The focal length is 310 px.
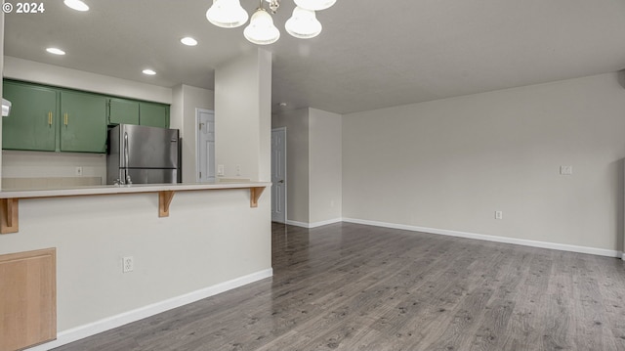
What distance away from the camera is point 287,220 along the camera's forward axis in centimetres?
655

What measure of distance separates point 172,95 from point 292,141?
2.51 meters

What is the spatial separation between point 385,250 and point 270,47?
3070 mm

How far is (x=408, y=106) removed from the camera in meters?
5.80

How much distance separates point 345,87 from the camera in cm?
465

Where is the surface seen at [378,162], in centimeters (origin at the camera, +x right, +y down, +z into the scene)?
(134, -26, 624)

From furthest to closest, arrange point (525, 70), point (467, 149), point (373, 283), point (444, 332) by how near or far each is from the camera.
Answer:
point (467, 149)
point (525, 70)
point (373, 283)
point (444, 332)

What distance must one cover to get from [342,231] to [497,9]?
13.8ft

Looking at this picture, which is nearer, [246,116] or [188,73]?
[246,116]

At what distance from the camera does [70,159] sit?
3990 mm

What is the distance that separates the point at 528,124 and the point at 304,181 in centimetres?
386

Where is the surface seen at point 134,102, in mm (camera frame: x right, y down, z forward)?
(-2496, -1026, 4312)

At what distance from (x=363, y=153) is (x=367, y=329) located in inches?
179

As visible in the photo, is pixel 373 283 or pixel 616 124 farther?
pixel 616 124

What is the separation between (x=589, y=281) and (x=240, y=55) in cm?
439

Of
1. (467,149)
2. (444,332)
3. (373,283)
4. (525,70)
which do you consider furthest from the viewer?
(467,149)

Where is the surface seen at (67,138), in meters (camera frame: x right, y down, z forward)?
(-3.01, -0.46, 3.79)

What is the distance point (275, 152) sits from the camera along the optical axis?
6.74 meters

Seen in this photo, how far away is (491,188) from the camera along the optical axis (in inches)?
195

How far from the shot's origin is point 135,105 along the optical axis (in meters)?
4.32

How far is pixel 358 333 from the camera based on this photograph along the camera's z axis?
2195mm

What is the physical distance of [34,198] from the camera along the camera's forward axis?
196cm

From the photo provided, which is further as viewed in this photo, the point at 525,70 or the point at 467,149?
the point at 467,149
